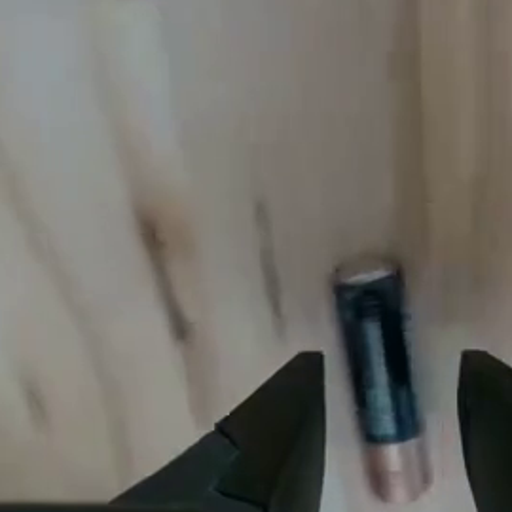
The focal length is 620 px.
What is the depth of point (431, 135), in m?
0.10
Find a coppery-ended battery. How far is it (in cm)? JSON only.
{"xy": [368, 281], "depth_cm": 10.9}
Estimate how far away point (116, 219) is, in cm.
11.2
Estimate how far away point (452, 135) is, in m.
0.10
